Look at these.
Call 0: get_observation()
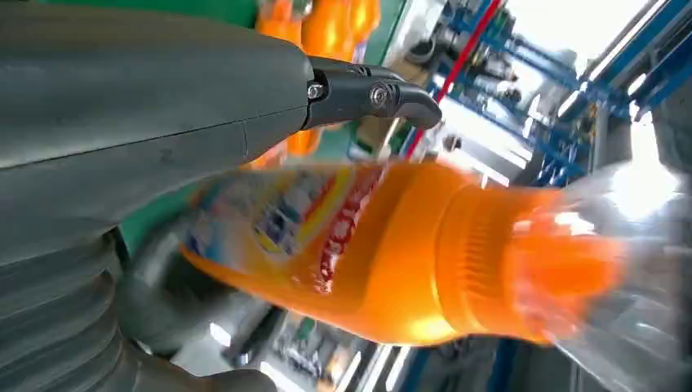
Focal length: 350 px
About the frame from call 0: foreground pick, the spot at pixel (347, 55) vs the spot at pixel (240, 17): the spot at pixel (240, 17)
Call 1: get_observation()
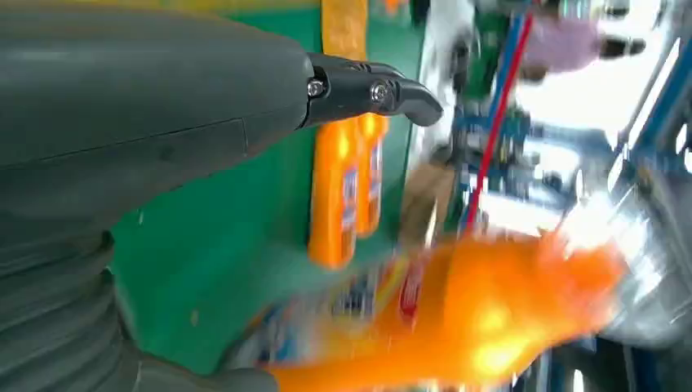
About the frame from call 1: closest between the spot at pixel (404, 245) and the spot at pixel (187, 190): the spot at pixel (187, 190)
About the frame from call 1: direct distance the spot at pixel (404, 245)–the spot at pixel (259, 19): 32 in
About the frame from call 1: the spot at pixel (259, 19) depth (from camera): 14 in
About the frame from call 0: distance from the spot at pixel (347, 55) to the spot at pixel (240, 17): 8 in
